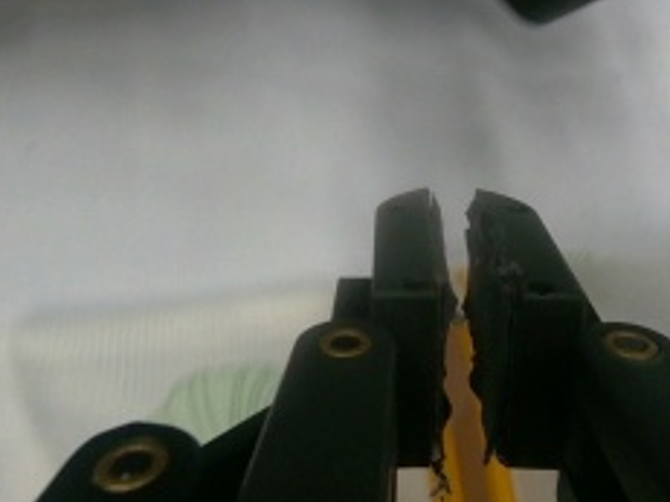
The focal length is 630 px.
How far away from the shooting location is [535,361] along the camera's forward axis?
0.070 metres

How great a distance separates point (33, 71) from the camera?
0.159 m

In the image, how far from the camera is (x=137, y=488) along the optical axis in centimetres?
5.5

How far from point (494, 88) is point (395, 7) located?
3.4 cm

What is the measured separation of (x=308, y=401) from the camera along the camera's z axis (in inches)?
2.45

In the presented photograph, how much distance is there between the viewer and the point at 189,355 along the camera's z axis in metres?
0.138

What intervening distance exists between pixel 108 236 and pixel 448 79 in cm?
9.0

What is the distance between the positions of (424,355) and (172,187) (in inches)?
3.68

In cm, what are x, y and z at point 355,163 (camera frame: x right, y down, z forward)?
(0.5, -2.1, 15.0)

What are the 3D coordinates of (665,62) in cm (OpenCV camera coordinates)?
(8.8, -5.0, 15.8)

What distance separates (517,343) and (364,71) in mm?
105

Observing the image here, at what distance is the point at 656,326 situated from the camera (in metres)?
0.137

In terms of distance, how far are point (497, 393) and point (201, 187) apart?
96 millimetres

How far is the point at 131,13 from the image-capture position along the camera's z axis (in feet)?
0.535

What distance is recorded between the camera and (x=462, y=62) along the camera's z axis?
0.518 feet

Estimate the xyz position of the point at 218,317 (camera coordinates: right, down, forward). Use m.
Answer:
(-0.025, 0.014, 0.140)

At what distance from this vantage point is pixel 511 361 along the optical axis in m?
0.071

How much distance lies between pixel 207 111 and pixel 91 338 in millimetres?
58
